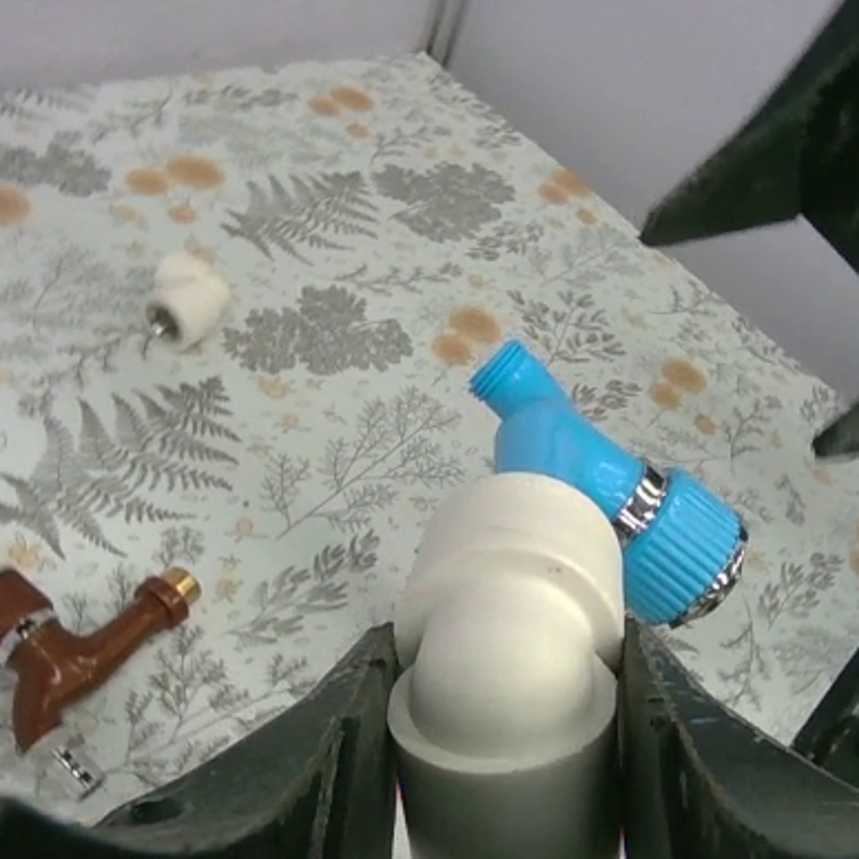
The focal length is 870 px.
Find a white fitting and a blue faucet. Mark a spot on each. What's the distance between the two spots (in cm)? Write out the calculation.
White fitting: pixel (508, 618), depth: about 12.0 cm
Blue faucet: pixel (685, 541), depth: about 21.4 cm
Difference across the image: about 4.3 cm
Depth difference = 21.4 - 12.0 = 9.4 cm
Straight-line distance = sqrt(difference across the image^2 + depth difference^2) = sqrt(4.3^2 + 9.4^2) = 10.3 cm
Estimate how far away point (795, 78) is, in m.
0.261
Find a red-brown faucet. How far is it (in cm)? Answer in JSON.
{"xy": [7, 625], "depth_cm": 36.8}
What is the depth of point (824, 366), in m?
0.835
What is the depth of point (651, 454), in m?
0.642
